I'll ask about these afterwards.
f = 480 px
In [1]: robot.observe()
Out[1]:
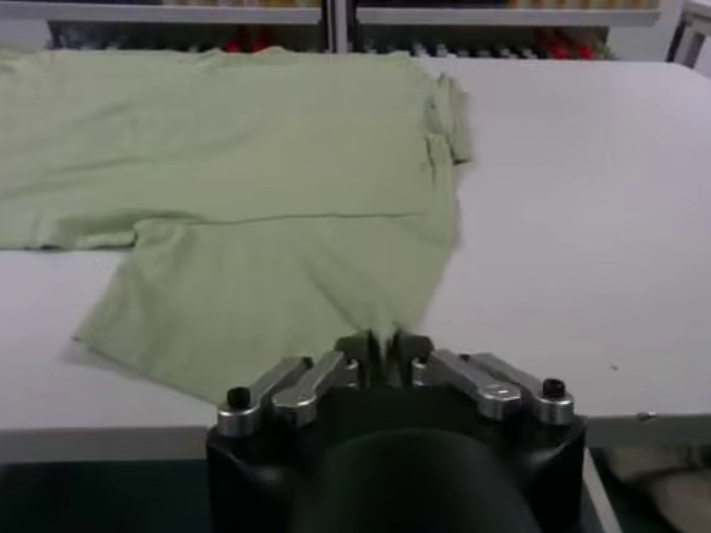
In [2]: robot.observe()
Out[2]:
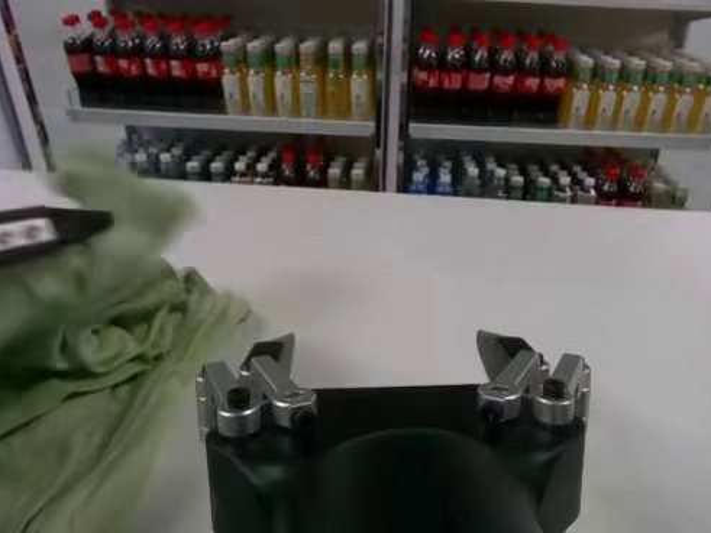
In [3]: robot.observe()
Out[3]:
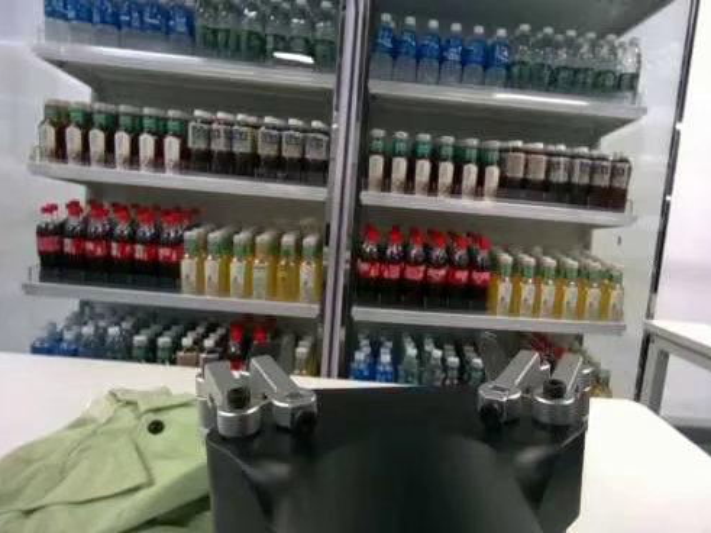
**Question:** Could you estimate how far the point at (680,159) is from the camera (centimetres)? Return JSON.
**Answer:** {"result_cm": 212.7}

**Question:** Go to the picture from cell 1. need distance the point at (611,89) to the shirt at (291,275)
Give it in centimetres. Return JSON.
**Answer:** {"result_cm": 45.3}

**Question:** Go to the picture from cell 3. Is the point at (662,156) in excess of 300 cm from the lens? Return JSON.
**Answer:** {"result": false}

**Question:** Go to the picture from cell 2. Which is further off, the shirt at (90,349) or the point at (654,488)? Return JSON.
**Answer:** {"result": "shirt at (90,349)"}

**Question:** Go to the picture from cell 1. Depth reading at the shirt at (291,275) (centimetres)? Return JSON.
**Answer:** {"result_cm": 28.1}

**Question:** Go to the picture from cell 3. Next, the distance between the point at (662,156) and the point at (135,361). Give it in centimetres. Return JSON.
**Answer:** {"result_cm": 174.5}

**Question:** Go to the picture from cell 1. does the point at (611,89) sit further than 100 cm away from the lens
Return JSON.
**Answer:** {"result": false}

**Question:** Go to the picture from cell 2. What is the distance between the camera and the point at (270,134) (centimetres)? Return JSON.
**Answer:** {"result_cm": 163.6}

